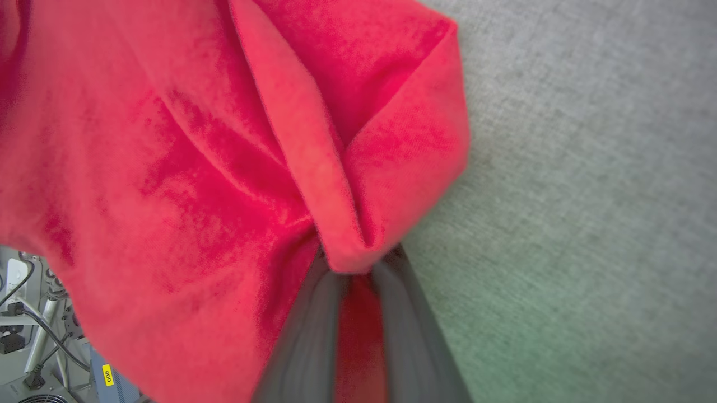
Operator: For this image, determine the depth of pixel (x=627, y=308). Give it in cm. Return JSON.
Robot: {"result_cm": 7.8}
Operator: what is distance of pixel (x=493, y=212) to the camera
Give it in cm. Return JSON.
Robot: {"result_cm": 8.6}
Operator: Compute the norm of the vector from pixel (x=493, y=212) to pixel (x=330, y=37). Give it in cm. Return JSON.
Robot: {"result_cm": 8.0}
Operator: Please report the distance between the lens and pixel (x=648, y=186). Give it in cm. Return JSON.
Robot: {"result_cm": 7.5}
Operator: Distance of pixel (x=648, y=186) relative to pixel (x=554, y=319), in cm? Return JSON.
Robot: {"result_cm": 4.8}
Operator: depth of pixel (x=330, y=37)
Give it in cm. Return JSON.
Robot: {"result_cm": 9.3}
